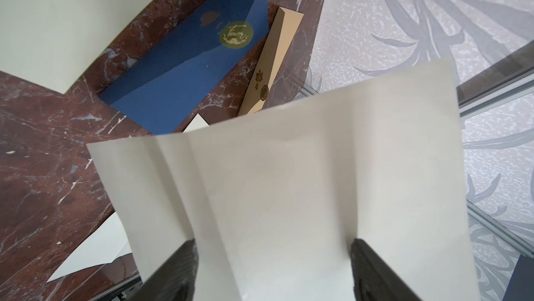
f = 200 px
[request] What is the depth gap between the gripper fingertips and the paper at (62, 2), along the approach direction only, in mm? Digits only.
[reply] 76
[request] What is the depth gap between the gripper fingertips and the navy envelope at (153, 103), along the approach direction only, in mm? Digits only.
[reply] 146
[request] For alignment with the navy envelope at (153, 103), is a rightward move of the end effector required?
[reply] nope
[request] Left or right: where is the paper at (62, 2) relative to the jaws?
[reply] left
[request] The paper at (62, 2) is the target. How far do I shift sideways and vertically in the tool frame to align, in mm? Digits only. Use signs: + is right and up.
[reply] -123, 99
